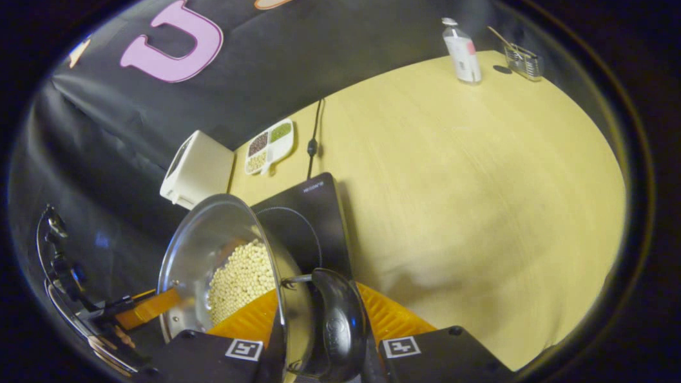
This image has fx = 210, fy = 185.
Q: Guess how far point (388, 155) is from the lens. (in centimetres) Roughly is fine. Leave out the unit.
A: 35
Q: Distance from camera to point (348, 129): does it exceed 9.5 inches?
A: yep
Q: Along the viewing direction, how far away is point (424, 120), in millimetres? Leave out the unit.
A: 349
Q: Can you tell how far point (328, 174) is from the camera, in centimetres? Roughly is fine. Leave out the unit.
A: 31
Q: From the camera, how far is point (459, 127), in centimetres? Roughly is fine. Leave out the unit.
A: 30
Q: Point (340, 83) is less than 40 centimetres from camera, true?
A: nope
